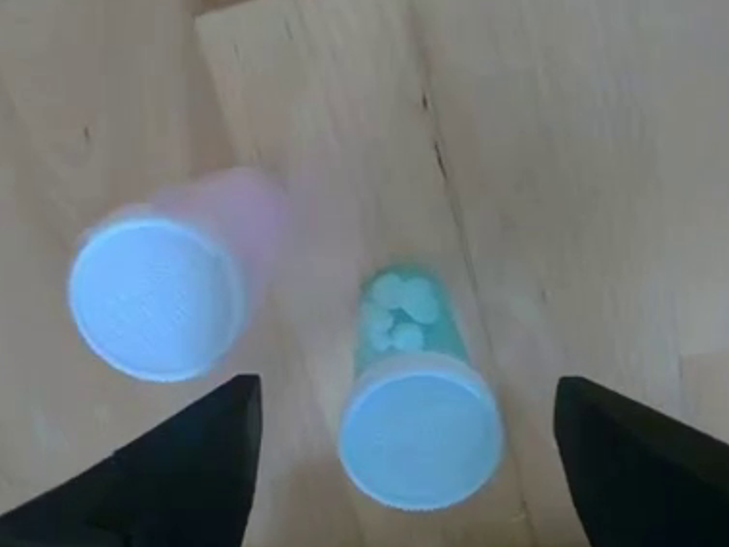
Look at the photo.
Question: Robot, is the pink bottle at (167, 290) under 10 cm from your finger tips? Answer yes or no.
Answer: yes

